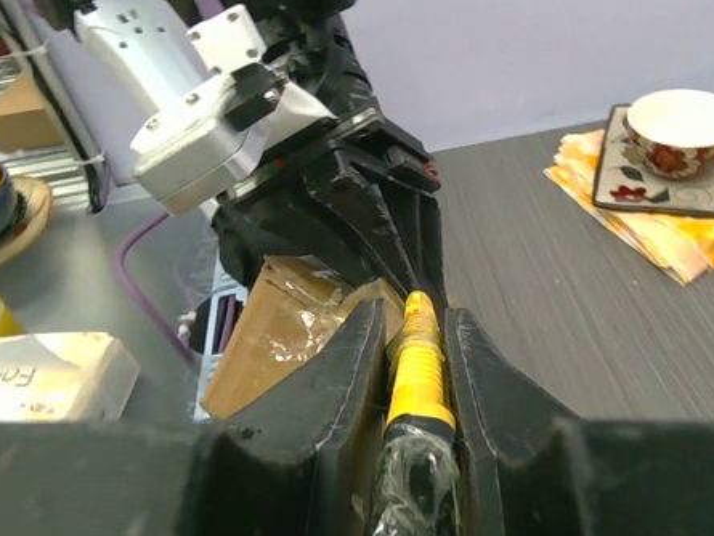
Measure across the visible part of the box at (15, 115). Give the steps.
True size ~ 9.8 cm
Edge pixels: (3, 94), (34, 148)
Size in pixels = sqrt((34 - 3)**2 + (148 - 94)**2) = 62 px
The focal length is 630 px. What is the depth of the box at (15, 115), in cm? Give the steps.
Distance from the camera = focal length * true size / size in pixels = 630 * 9.8 / 62 = 99.6 cm
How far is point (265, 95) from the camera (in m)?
0.214
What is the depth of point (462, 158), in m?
0.786
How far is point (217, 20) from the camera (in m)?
0.202
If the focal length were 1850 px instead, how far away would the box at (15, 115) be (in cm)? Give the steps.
Distance from the camera = focal length * true size / size in pixels = 1850 * 9.8 / 62 = 292.4 cm
